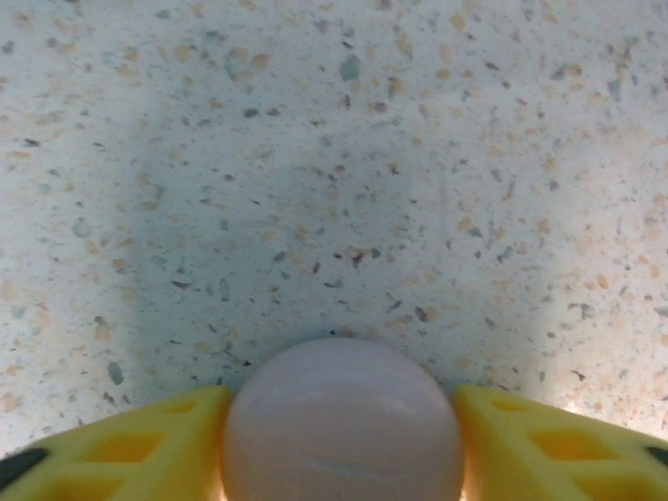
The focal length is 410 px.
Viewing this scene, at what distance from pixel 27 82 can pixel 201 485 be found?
9.0cm

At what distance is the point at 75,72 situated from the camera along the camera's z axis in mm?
84

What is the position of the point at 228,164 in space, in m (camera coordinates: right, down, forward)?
(-0.023, -0.019, 0.087)

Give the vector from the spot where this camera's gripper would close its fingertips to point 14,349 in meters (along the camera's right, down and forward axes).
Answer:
(-0.076, -0.013, 0.000)

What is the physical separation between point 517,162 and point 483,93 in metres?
0.016

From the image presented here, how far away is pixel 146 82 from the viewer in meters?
0.084

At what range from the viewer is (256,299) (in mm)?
91

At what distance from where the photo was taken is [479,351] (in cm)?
9.2

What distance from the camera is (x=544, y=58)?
0.083m

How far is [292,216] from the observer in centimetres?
8.8

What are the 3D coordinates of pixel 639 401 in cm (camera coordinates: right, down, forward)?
(7.0, 3.4, 9.3)

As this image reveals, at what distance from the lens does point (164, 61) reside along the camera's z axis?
8.4 centimetres

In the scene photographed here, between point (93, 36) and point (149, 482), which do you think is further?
point (93, 36)

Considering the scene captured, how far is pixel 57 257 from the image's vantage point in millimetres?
90

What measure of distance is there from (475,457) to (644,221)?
62 millimetres

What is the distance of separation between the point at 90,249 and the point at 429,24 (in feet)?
0.284

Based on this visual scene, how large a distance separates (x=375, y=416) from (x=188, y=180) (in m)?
0.062

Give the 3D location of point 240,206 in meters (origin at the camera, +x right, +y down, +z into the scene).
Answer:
(-0.020, -0.010, 0.088)

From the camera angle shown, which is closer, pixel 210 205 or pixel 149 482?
pixel 149 482

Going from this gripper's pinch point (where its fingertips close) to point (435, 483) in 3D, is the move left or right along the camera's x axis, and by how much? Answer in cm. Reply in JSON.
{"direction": "right", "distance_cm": 1.8}

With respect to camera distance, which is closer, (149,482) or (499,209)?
(149,482)

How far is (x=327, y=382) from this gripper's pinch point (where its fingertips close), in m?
0.019

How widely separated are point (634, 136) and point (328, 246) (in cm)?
6.8

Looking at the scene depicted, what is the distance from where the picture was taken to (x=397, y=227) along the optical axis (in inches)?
3.47
